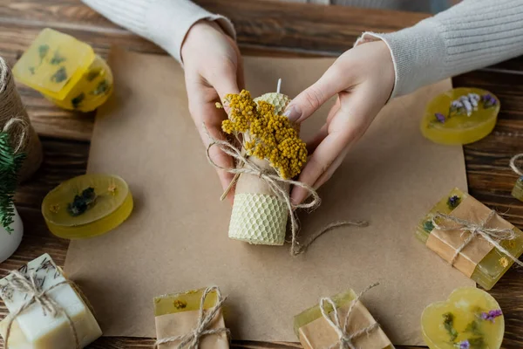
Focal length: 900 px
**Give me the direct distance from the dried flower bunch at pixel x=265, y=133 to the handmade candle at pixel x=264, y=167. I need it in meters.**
Estimated: 0.043 m.

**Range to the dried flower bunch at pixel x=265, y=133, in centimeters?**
Close to 72.6 cm.

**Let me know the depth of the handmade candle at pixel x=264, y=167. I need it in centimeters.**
It's roughly 75.9 cm from the lens.

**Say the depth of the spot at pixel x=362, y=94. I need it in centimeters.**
78.3 cm from the camera.

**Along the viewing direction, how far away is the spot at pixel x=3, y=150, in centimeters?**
71.5 cm or so.

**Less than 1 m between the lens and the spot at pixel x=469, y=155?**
yes

